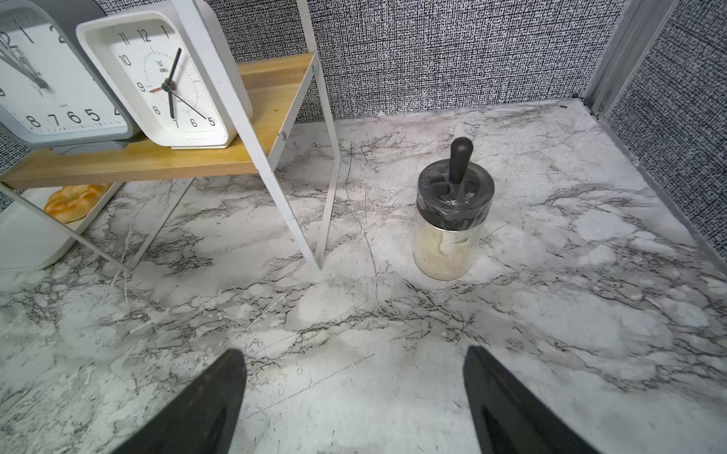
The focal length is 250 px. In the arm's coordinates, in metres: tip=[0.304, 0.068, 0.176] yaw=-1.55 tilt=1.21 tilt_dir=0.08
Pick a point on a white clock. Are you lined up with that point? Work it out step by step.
White clock: at (137, 46)
Going straight down, the gripper lands at: (386, 423)
Error right in the image ≈ -0.145 m
Error up in the image ≈ 0.179 m
Image right, in the arm's axes = (cos(yaw), sin(yaw)) = (cos(-1.55), sin(-1.55)) = (0.021, -1.000)
Image up, in the arm's axes = (-sin(yaw), cos(yaw)) = (1.000, 0.021)
Move = error right × image right + error up × image up = -0.145 × (0.021, -1.000) + 0.179 × (1.000, 0.021) = (0.176, 0.149) m
Target = tip + move = (0.304, 0.068) + (0.176, 0.149) = (0.480, 0.217) m
Length of the move = √(0.176² + 0.149²) = 0.231 m
Lined up (within 0.02 m)? 0.231 ≥ 0.02, so no
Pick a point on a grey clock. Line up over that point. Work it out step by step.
Grey clock: at (61, 106)
Going straight down, the gripper lands at: (386, 423)
Error right in the image ≈ -0.263 m
Error up in the image ≈ 0.197 m
Image right, in the arm's axes = (cos(yaw), sin(yaw)) = (cos(-1.55), sin(-1.55)) = (0.021, -1.000)
Image up, in the arm's axes = (-sin(yaw), cos(yaw)) = (1.000, 0.021)
Move = error right × image right + error up × image up = -0.263 × (0.021, -1.000) + 0.197 × (1.000, 0.021) = (0.191, 0.267) m
Target = tip + move = (0.304, 0.068) + (0.191, 0.267) = (0.495, 0.335) m
Length of the move = √(0.191² + 0.267²) = 0.328 m
Lined up to begin with (within 0.02 m)? 0.328 ≥ 0.02, so no
